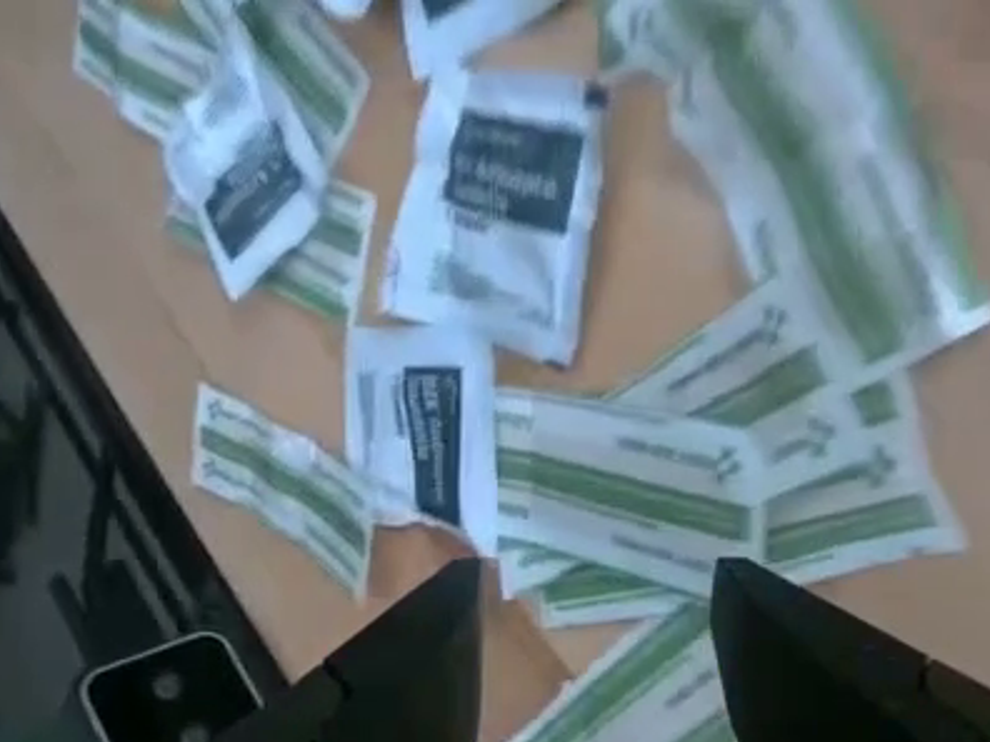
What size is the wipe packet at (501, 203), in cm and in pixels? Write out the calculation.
Actual size ≈ 5.3 cm
Endpoints: (477, 327), (528, 72)
Apparent size = √((528 − 477)² + (327 − 72)²) = 260 px
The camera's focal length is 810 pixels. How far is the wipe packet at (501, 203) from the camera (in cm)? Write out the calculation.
Distance from the camera = focal length × actual size / apparent size = 810 × 5.3 / 260 = 16.5 cm
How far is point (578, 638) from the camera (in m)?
0.18
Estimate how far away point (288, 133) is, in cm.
21.0
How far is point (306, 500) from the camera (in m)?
0.23
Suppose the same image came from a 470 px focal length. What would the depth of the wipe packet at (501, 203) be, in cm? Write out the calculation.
Distance from the camera = focal length × actual size / apparent size = 470 × 5.3 / 260 = 9.6 cm
